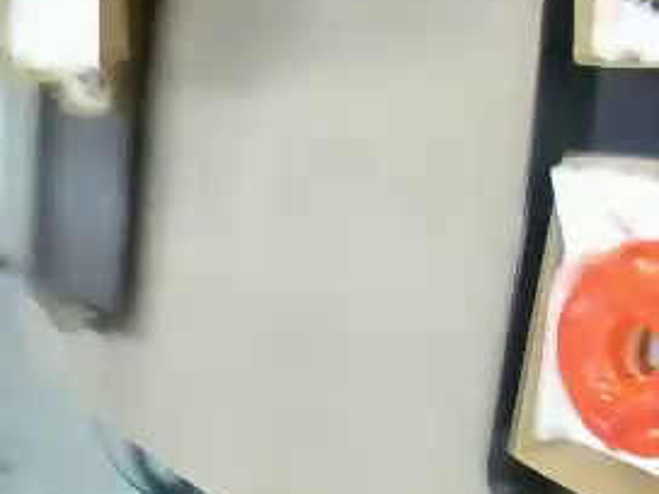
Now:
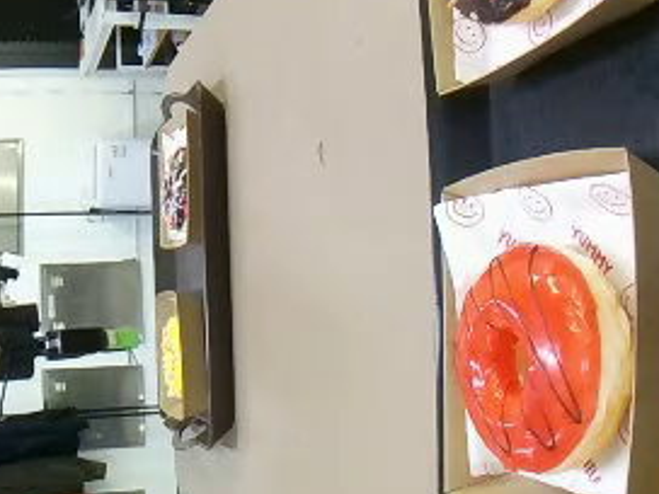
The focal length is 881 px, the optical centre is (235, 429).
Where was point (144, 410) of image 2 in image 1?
out of view
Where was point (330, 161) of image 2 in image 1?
[338, 71]
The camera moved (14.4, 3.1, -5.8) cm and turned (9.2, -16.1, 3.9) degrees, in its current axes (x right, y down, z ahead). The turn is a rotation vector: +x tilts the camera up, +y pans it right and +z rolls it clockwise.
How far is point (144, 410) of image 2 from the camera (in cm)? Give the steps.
Same point in image 1: out of view, so can't triangulate
Depth ≈ 420.1 cm
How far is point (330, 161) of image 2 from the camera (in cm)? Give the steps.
Same point in image 1: (338, 71)
Lens distortion: too large to triangulate
Depth ≈ 60.9 cm
